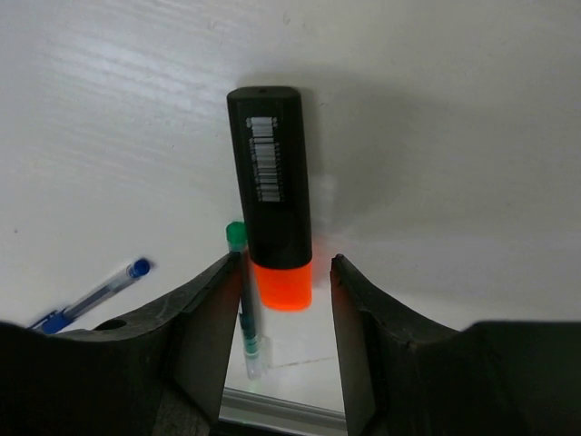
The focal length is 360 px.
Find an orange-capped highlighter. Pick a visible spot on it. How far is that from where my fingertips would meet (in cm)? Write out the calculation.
Where the fingertips would meet: pixel (284, 261), depth ≈ 14.9 cm
Orange-capped highlighter: pixel (265, 113), depth ≈ 10.9 cm
Ahead = object depth − fingertip depth = 10.9 − 14.9 = -4.0 cm
Right of the fingertips ≈ -0.4 cm
Down from the fingertips ≈ -5.0 cm
Straight-line distance = √(ahead² + right² + down²) = √((-4.0)² + (-0.4)² + (-5.0)²) = 6.4 cm
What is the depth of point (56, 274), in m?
0.200
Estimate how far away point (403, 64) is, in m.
0.107
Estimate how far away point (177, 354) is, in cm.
7.4
